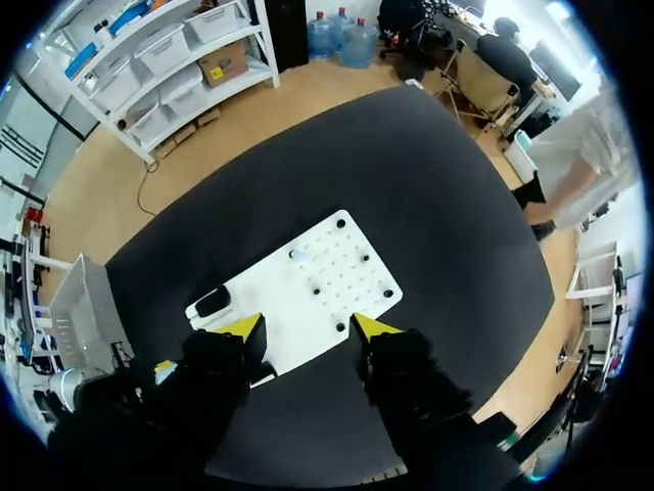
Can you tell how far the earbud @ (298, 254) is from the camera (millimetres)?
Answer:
302 mm or so.
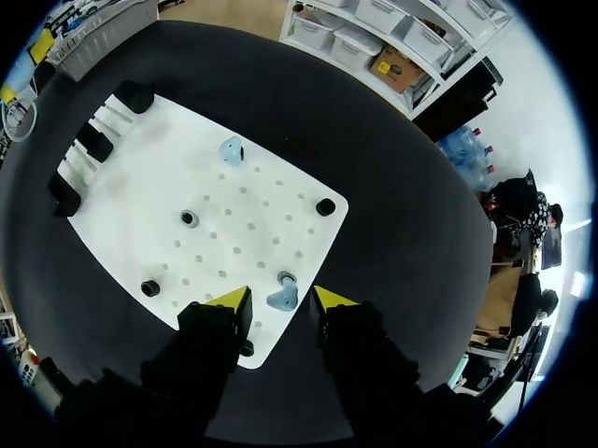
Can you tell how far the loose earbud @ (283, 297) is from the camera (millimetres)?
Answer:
104 mm or so.
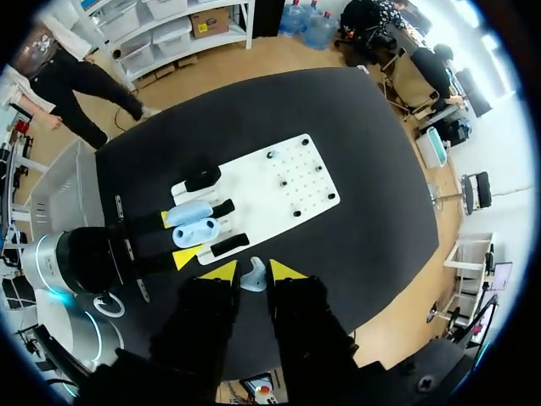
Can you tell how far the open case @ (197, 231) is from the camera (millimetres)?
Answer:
164 mm or so.
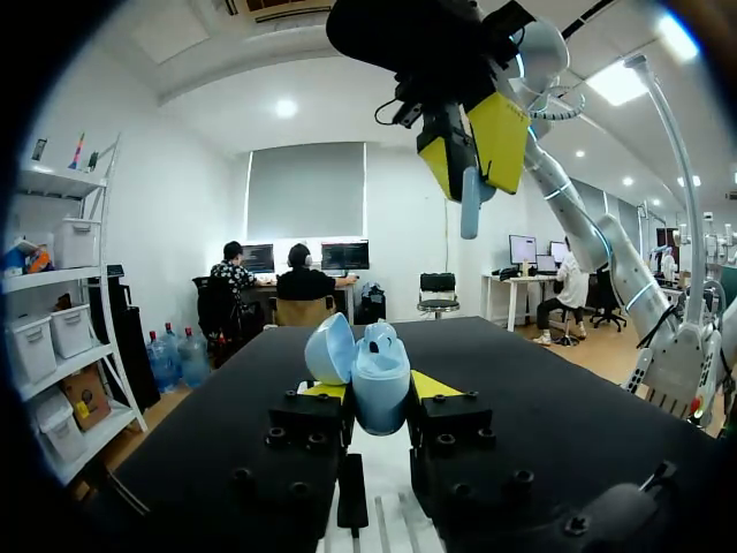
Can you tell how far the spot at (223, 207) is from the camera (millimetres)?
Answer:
2559 mm or so.
